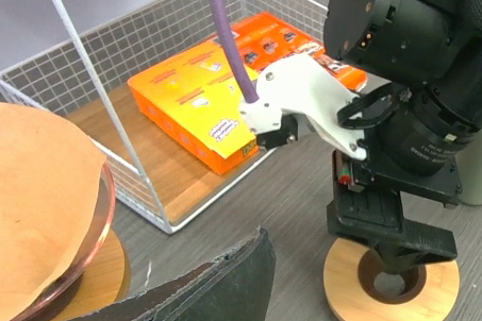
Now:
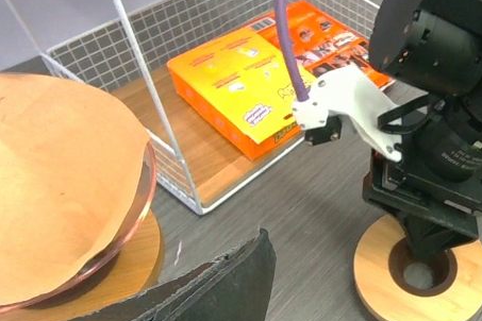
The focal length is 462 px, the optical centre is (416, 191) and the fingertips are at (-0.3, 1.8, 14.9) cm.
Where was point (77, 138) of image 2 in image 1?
[30, 164]
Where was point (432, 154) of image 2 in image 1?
[399, 149]
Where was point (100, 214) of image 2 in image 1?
[59, 239]
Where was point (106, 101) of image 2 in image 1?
[59, 124]
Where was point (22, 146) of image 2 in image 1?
out of view
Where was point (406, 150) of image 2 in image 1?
[370, 146]
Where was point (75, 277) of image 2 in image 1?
[33, 306]
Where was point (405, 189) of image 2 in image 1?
[373, 192]
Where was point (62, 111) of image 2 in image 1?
[12, 136]
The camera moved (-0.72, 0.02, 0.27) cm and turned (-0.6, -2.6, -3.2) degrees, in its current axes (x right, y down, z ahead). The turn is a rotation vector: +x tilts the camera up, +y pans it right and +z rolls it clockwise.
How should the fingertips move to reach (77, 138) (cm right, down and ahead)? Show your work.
In image 1: (30, 164)
Lens distortion: small
Without the rotation = (30, 164) rotated by (0.6, 2.6, 3.2) degrees = (66, 140)
Shift in x = 66 − 77 = -11 px
Pixels from centre = 66 − 416 = -350 px
Depth = (focal length × move right − pixels from centre × move ahead) ÷ shift = (462 × (-0.72) − (-350) × 0.27) ÷ (-11) = (-332.64 − (-94.5)) ÷ (-11) = -238.14 ÷ (-11) = 21.6 cm
Right of the camera ≈ -16.1 cm
Down from the camera ≈ -2.5 cm
From the fingertips = (right, down, depth) − fingertips = (-16.1, -2.5, 21.6) − (-0.3, 1.8, 14.9) = (-15.8, -4.3, 6.7) cm
Between the fingers? no
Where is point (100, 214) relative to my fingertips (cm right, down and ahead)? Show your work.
In image 1: (59, 239)
Lens distortion: small
Without the rotation = (59, 239) rotated by (0.6, 2.6, 3.2) degrees = (90, 214)
Shift in x = 90 − 100 = -10 px
Pixels from centre = 90 − 416 = -326 px
Depth = (focal length × move right − pixels from centre × move ahead) ÷ shift = (462 × (-0.72) − (-326) × 0.27) ÷ (-10) = (-332.64 − (-88.02)) ÷ (-10) = -244.62 ÷ (-10) = 24.5 cm
Right of the camera ≈ -17.0 cm
Down from the camera ≈ 1.2 cm
From the fingertips = (right, down, depth) − fingertips = (-17.0, 1.2, 24.5) − (-0.3, 1.8, 14.9) = (-16.7, -0.6, 9.6) cm
Between the fingers? no
